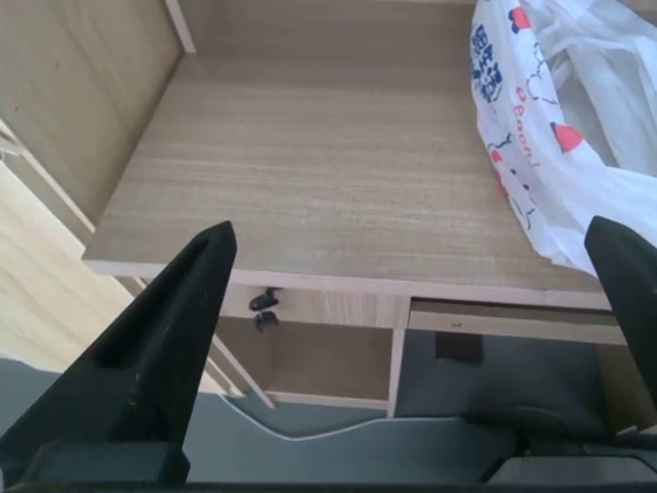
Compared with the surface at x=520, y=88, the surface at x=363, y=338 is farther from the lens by 60.0cm.
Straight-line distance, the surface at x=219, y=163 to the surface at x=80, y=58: 15.4cm.
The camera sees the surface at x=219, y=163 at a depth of 48.6cm.
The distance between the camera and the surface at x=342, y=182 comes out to 46.0cm.
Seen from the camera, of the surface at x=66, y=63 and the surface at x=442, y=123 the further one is the surface at x=442, y=123.
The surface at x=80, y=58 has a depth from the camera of 44.6cm.
